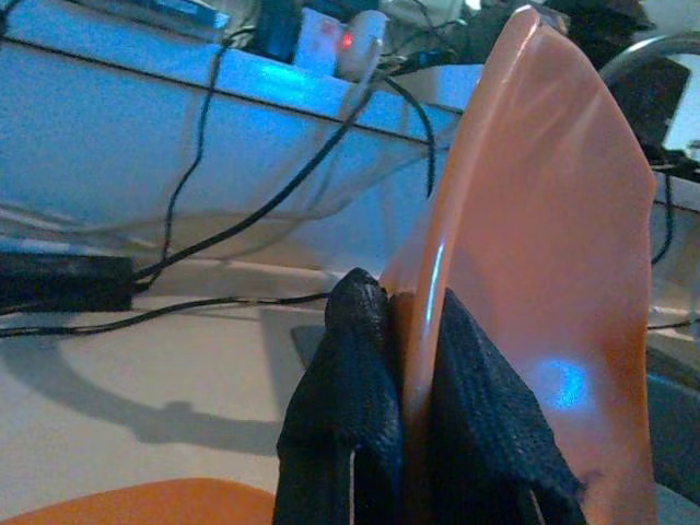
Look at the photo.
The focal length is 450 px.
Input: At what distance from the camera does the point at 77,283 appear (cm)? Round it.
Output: The camera is 36 cm from the point at 77,283.
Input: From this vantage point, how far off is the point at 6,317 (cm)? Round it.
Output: 33 cm or so.
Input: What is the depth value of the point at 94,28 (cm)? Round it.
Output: Somewhere near 34 cm.
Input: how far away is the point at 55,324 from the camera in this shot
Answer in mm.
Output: It's 341 mm away.
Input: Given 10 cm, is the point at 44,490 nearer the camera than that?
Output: nope
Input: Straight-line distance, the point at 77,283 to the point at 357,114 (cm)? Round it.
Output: It's about 28 cm.
